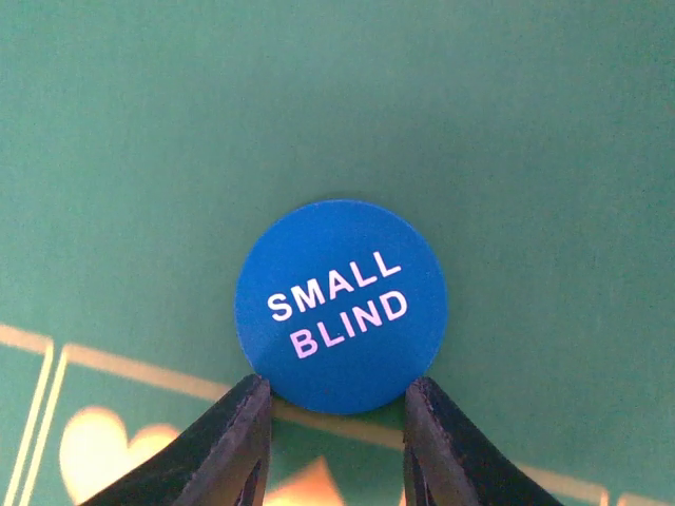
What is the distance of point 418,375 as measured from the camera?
0.294 feet

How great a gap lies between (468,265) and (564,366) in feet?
0.11

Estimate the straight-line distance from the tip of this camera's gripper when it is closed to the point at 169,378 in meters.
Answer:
0.04

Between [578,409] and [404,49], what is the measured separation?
0.09 m

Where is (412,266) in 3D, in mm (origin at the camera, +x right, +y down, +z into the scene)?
(16, 3, 90)

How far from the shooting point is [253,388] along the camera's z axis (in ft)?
0.27

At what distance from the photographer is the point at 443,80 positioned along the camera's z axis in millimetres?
97

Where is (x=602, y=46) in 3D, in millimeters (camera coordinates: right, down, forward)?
(63, -49, 97)

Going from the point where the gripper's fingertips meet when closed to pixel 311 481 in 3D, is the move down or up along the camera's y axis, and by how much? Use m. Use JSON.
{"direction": "down", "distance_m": 0.019}

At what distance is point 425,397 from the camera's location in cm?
8.1

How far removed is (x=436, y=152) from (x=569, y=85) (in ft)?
0.12

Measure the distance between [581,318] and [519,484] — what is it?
0.06 metres

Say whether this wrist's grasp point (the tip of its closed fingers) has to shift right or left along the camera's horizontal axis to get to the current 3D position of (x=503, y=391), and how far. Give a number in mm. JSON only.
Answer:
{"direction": "right", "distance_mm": 37}

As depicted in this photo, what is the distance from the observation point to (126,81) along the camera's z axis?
0.10 m

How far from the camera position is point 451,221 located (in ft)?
0.32

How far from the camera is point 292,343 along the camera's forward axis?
9.0 centimetres

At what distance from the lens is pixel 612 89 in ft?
0.32

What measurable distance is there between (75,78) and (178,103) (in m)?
0.03

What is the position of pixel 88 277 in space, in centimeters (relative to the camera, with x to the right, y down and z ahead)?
(-6.0, 0.6, 9.8)

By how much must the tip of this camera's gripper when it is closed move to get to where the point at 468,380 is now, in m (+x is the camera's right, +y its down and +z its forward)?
(0.029, -0.004, 0.000)

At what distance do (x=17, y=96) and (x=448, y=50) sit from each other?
10.5 centimetres

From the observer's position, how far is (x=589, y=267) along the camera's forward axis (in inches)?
3.77
